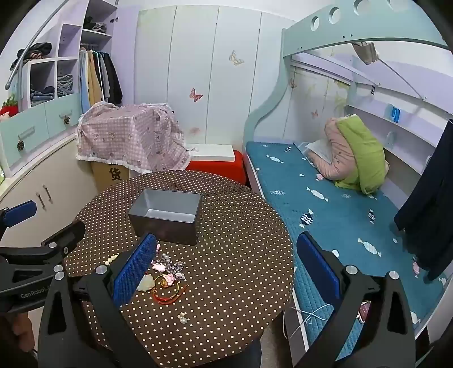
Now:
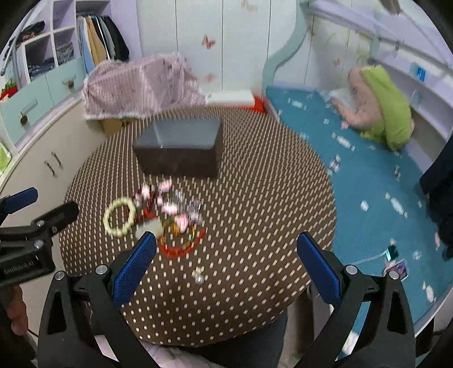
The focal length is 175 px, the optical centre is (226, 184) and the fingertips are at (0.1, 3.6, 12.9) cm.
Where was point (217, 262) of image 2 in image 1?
[196, 308]
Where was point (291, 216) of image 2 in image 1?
[258, 274]
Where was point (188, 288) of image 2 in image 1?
[175, 326]
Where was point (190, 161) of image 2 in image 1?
[175, 230]
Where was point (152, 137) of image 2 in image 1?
[145, 206]
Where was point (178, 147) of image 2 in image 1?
[165, 218]
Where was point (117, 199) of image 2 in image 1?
[113, 255]
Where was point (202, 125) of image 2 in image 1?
[185, 198]
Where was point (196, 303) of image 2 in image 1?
[181, 337]
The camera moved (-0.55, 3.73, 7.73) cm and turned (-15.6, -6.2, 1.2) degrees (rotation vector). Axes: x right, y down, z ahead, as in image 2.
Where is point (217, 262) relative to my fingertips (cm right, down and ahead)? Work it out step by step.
Same point in image 1: (196, 308)
Lens distortion: too large to triangulate
Depth ≈ 21.0 cm
Right of the camera ≈ -1.2 cm
Down from the camera ≈ 10.2 cm
From the fingertips = (right, down, depth) - fingertips = (-1.2, 10.2, 21.0) - (0.1, 3.6, 12.9) = (-1.3, 6.6, 8.1) cm
Would the fingertips close on that exact spot? no
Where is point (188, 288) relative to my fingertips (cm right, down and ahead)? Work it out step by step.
Same point in image 1: (175, 326)
Lens distortion: too large to triangulate
Depth ≈ 18.5 cm
Right of the camera ≈ -4.7 cm
Down from the camera ≈ 13.0 cm
From the fingertips = (right, down, depth) - fingertips = (-4.7, 13.0, 18.5) - (0.1, 3.6, 12.9) = (-4.8, 9.4, 5.6) cm
Would the fingertips close on that exact spot? no
